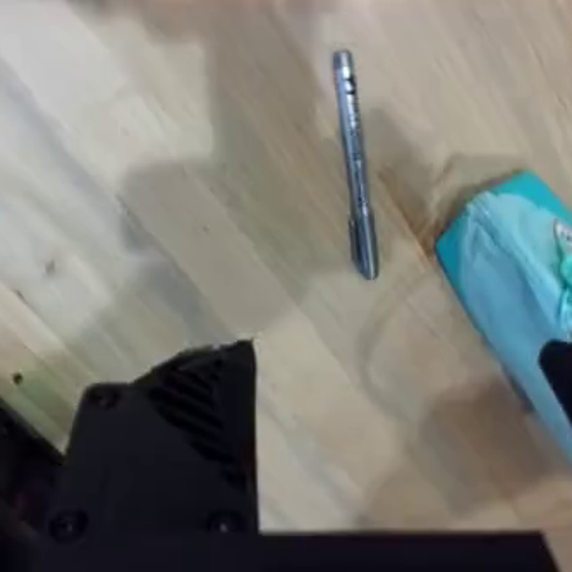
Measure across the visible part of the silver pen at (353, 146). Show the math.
Real size ≈ 14.2 cm
Endpoints: (344, 50), (367, 279)
Size in pixels = √((367 - 344)² + (279 - 50)²) = 230 px
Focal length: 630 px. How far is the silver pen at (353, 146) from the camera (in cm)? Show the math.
Depth = focal length × real size / size in pixels = 630 × 14.2 / 230 = 38.9 cm
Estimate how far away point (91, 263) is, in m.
0.394
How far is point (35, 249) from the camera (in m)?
0.385
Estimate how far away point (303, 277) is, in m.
0.419
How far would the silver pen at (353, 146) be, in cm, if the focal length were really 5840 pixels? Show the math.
Depth = focal length × real size / size in pixels = 5840 × 14.2 / 230 = 360.6 cm
